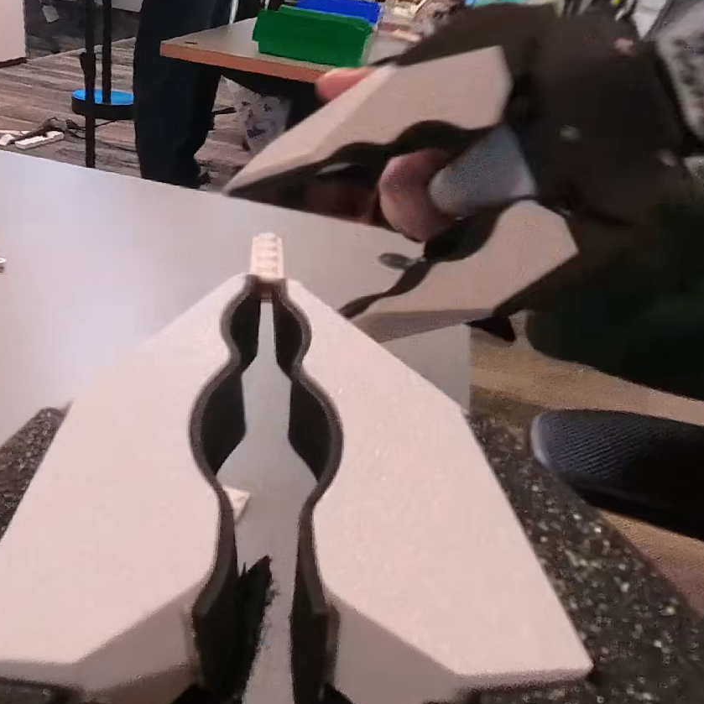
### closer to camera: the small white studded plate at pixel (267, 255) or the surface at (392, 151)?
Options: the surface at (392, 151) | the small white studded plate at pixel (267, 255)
the small white studded plate at pixel (267, 255)

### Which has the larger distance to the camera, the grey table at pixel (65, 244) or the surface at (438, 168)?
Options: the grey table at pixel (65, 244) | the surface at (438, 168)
the grey table at pixel (65, 244)

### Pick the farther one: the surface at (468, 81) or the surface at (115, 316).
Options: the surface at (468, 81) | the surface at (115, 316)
the surface at (115, 316)

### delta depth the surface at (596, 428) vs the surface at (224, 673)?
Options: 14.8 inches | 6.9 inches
6.9 inches

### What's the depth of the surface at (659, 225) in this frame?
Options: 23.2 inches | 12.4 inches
12.4 inches

